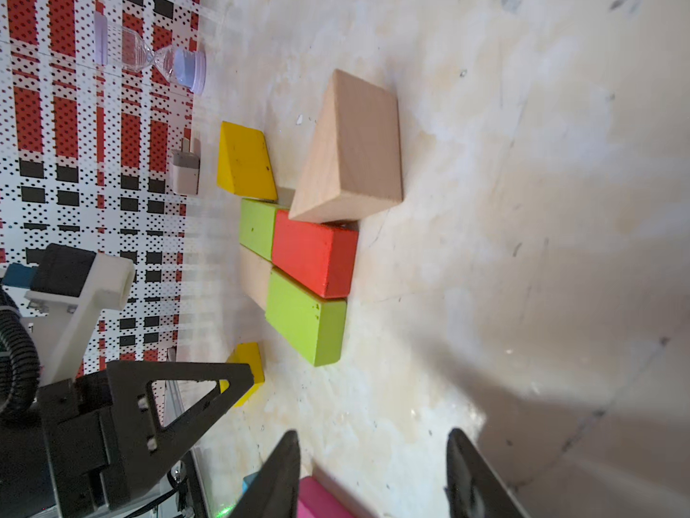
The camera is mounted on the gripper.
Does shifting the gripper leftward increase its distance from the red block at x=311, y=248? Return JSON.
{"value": false}
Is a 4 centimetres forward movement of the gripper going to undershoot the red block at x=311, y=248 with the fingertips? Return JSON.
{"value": true}
